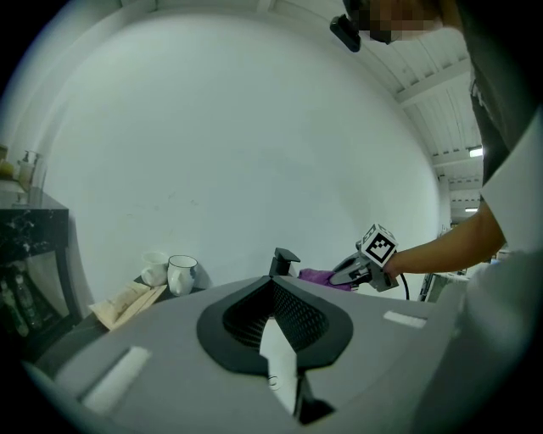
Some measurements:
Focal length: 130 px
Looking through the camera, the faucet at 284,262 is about 343 mm away.
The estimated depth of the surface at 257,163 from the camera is 384 mm.
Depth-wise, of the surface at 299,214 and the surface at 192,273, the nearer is the surface at 192,273.
